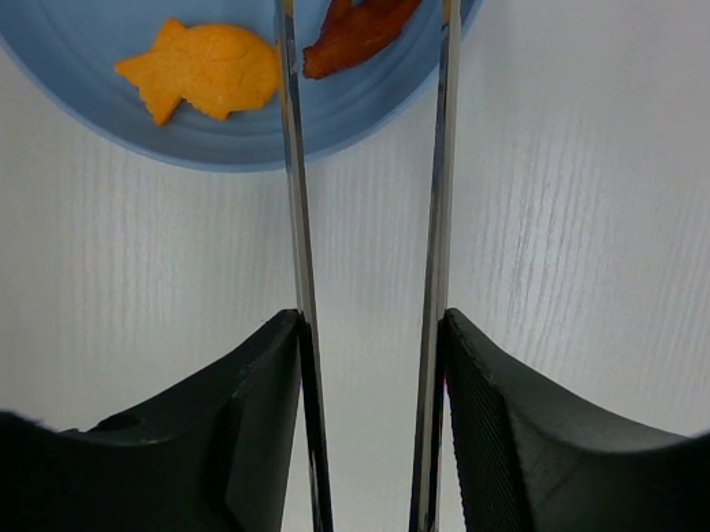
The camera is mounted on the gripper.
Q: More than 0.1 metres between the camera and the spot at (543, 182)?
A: Yes.
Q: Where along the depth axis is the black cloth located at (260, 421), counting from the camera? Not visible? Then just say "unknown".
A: unknown
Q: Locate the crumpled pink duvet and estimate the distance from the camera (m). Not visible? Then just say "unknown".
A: unknown
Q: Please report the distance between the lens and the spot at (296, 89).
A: 0.218 metres.
